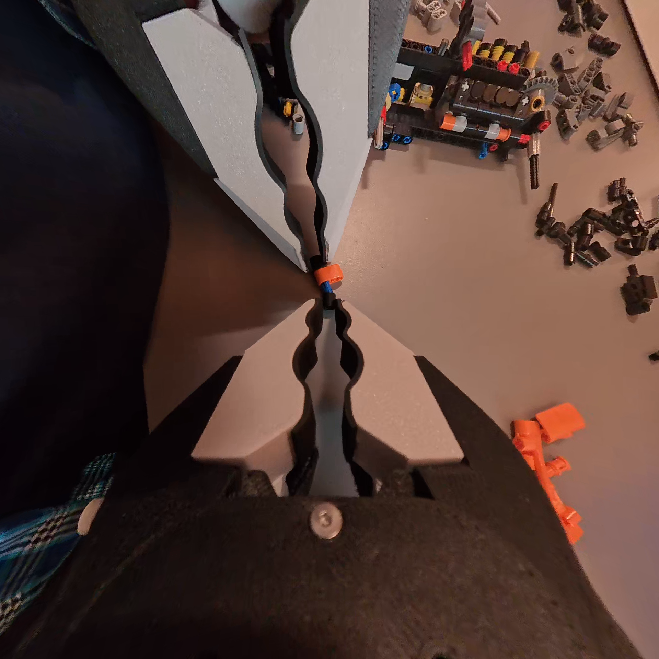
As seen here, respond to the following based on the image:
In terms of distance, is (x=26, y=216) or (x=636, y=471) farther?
(x=636, y=471)

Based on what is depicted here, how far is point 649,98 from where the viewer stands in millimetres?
240

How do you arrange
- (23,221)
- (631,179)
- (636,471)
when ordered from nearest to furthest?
(23,221)
(636,471)
(631,179)

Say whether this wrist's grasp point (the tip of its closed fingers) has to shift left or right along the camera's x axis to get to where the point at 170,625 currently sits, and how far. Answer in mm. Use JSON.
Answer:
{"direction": "left", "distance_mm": 23}

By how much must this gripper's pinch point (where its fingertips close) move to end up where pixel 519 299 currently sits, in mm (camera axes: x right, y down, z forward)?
(119, -4, 22)

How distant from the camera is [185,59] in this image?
0.266ft

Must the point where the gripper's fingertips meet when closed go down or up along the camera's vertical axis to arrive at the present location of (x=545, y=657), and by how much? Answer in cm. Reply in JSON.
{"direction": "down", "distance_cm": 5.8}

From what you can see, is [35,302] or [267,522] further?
[35,302]

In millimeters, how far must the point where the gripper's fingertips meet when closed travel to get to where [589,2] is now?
376

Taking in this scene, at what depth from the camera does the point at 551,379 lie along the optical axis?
6.46 inches

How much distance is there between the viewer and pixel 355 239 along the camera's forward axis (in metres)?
0.17

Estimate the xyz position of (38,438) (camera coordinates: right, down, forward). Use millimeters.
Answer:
(-103, 38, 97)

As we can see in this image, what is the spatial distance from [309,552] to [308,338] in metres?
0.07

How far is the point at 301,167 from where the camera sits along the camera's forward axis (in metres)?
0.17

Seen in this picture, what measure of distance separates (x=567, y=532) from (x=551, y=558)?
137 mm

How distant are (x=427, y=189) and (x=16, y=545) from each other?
26.0 centimetres

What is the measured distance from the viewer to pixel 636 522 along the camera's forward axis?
0.15 m

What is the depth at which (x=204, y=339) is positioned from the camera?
0.467 feet

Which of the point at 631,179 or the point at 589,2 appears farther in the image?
the point at 589,2

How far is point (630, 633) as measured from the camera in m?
0.14

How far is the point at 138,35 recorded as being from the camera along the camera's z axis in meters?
0.08

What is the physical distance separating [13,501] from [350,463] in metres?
0.13

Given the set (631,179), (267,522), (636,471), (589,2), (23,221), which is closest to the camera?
(267,522)

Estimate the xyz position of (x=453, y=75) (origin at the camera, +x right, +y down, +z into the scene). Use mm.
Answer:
(79, -162, 176)

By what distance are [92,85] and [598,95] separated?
1.112 feet

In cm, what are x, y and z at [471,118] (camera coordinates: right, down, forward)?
(9.4, -13.9, 18.2)

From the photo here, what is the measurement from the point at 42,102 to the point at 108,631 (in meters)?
0.15
